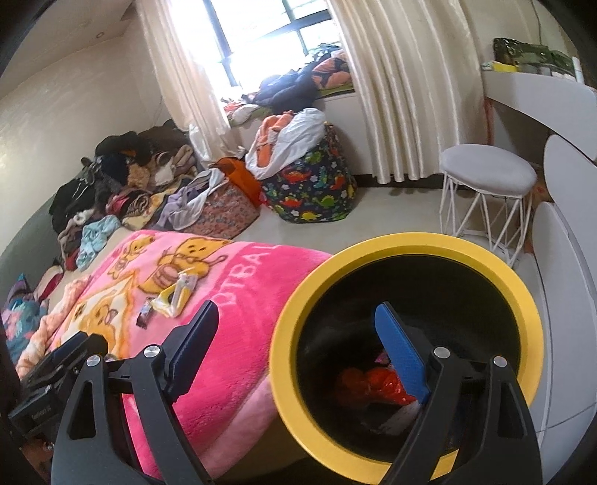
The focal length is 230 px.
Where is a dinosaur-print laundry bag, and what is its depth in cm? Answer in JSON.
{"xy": [316, 189], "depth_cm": 114.4}
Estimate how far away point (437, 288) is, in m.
0.26
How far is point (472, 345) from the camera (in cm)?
22.2
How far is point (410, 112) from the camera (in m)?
0.91
